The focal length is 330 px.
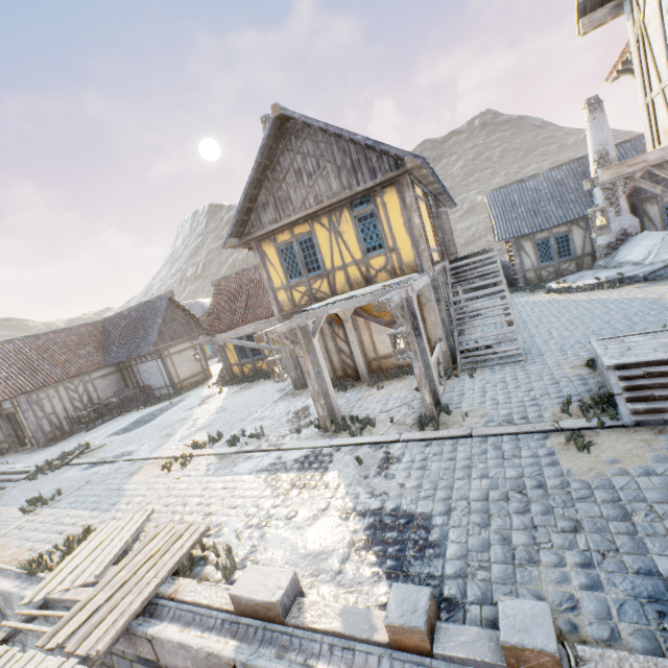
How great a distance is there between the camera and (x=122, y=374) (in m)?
21.6

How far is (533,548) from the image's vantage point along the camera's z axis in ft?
12.5

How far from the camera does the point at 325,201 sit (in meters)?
10.5

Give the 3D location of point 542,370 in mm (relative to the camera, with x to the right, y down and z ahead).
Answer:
(5134, 888, 8234)

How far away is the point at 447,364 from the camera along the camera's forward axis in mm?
10188

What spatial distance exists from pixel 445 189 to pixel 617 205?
347 inches

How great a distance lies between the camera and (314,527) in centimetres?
523

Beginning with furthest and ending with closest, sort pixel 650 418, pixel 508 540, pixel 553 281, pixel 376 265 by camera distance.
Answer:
pixel 553 281 → pixel 376 265 → pixel 650 418 → pixel 508 540

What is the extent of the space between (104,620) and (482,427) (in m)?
6.52

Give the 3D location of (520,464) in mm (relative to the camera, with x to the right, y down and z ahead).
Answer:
(2898, 2038, 5195)

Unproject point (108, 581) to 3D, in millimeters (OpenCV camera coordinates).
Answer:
(-3415, 3746, 5047)

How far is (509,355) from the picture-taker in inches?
367

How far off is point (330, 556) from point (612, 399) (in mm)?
5368

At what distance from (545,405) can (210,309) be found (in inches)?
657

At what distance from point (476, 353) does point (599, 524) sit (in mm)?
6347

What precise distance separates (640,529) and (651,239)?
1568cm

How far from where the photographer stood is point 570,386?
23.1 ft

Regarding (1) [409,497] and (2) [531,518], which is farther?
(1) [409,497]

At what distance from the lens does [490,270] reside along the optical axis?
11.6 m

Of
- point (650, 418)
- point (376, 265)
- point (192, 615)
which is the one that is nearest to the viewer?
point (192, 615)

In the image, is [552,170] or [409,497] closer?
[409,497]

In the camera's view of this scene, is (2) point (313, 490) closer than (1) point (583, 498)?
No

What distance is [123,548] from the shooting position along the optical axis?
6.01 metres
